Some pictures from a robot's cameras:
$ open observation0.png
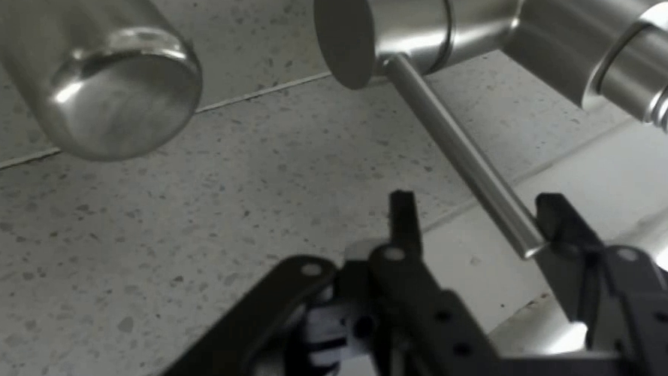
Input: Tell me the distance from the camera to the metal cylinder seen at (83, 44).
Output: 13.3 cm
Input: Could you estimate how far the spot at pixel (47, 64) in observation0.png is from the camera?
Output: 13.3 cm
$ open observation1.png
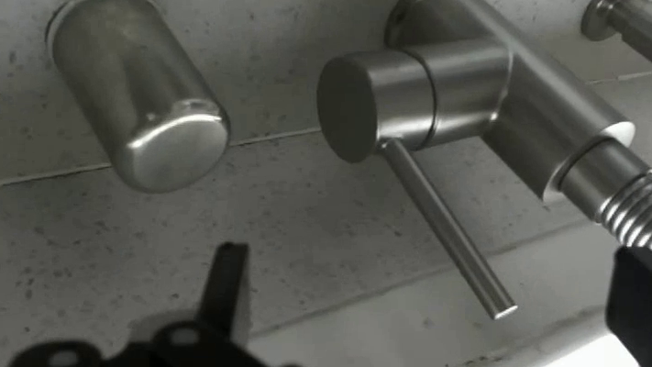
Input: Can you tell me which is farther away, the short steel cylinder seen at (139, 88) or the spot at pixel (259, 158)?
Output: the spot at pixel (259, 158)
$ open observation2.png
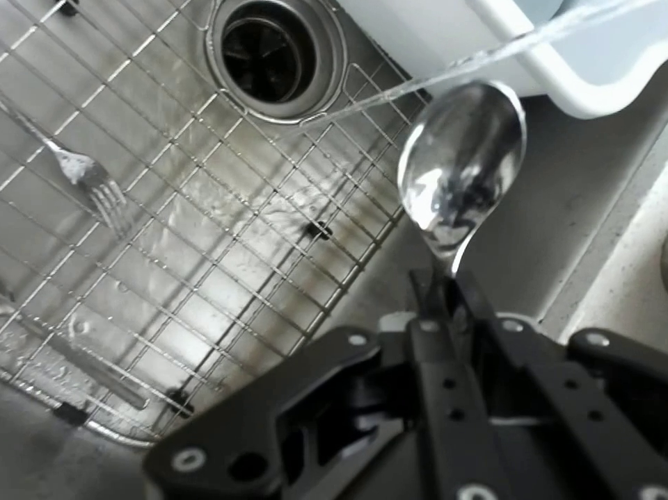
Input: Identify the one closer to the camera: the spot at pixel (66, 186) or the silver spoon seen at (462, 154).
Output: the silver spoon seen at (462, 154)
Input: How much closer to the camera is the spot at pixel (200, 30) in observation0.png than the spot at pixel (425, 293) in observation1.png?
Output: 8.4 cm
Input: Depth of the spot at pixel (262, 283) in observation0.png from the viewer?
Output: 11.5 cm
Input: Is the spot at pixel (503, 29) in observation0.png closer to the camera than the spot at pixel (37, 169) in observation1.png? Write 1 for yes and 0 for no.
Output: 1
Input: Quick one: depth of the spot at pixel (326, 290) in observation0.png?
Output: 11.5 cm
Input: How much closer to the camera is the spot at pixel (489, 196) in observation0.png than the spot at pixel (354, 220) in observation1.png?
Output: 16.9 cm
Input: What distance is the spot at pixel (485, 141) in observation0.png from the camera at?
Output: 26.4 cm
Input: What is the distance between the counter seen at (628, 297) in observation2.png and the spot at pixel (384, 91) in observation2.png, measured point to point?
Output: 27.4 cm
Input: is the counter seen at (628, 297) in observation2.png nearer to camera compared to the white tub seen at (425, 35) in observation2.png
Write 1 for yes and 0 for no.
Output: 1
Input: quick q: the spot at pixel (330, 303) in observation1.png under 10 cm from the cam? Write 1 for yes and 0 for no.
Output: 0
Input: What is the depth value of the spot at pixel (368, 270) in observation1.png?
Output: 30.1 cm
